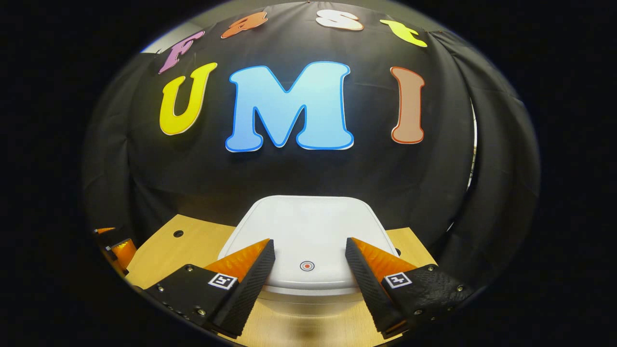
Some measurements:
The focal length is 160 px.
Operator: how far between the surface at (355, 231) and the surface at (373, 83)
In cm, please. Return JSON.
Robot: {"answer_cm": 43.4}
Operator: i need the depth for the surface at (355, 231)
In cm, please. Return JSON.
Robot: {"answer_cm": 18.6}
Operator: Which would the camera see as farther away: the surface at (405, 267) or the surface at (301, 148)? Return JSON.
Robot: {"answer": "surface at (301, 148)"}
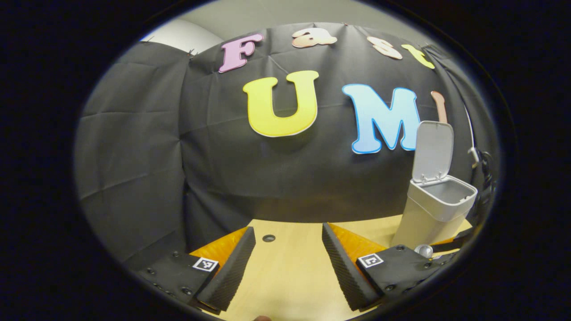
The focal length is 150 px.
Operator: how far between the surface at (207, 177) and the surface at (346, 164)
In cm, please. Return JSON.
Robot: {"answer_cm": 67.3}
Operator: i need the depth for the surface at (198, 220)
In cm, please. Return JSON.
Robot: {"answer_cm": 70.4}
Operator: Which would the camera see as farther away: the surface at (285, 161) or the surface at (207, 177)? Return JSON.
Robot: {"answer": "surface at (207, 177)"}
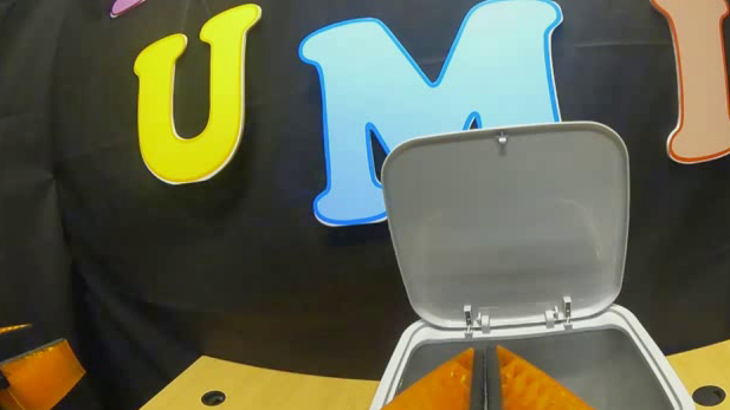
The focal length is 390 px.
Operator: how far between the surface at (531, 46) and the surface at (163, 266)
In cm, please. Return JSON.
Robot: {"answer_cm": 72.0}
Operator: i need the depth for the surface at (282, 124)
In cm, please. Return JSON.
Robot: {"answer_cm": 51.2}
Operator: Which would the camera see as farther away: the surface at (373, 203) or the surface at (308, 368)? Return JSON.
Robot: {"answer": "surface at (308, 368)"}
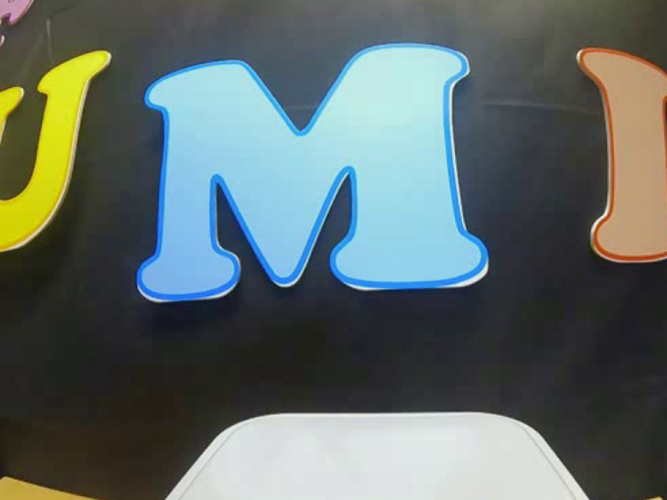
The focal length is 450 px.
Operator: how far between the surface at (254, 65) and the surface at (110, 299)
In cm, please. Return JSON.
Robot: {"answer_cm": 33.1}
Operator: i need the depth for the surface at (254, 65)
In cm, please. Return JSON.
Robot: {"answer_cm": 44.1}
